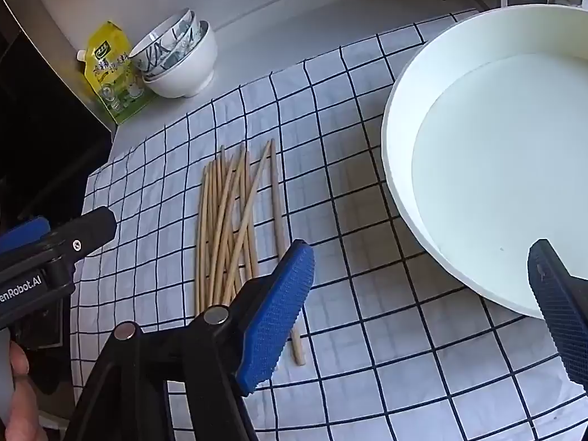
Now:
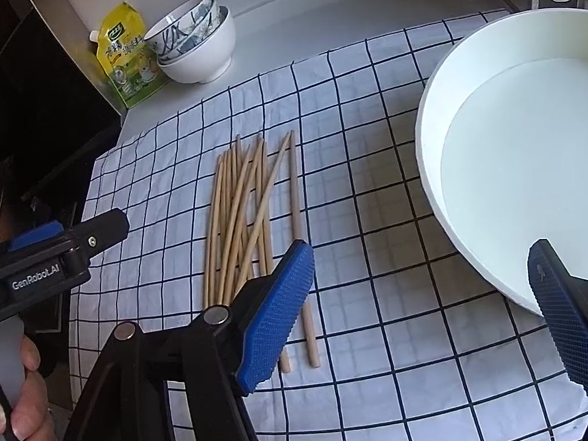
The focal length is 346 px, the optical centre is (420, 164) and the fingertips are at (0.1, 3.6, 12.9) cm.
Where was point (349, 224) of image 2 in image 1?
[328, 226]
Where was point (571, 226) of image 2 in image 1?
[543, 220]
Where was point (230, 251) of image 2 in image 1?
[218, 257]
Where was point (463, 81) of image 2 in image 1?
[432, 81]
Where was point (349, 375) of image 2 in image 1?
[332, 371]
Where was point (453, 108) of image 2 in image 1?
[423, 109]
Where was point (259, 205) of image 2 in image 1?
[243, 212]
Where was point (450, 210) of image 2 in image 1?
[422, 209]
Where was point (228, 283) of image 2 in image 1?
[217, 288]
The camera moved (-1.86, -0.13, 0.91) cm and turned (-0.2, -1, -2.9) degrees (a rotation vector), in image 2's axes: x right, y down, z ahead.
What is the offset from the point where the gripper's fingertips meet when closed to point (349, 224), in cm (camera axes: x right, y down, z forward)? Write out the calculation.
Match in image 1: (328, 226)
Lens distortion: too large to triangulate
Depth ≈ 29.0 cm
Right of the camera ≈ -6.1 cm
Down from the camera ≈ 5.1 cm
Offset = (right, down, depth) − fingertips = (-6.1, 5.1, 29.0) − (0.1, 3.6, 12.9) = (-6.2, 1.5, 16.1) cm
Would the fingertips close on that exact spot? no
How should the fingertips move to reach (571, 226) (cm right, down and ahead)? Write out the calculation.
Match in image 1: (543, 220)
Lens distortion: too large to triangulate
Depth ≈ 23.4 cm
Right of the camera ≈ 11.1 cm
Down from the camera ≈ 4.6 cm
Offset = (right, down, depth) − fingertips = (11.1, 4.6, 23.4) − (0.1, 3.6, 12.9) = (11.0, 1.0, 10.5) cm
Would the fingertips close on that exact spot? no
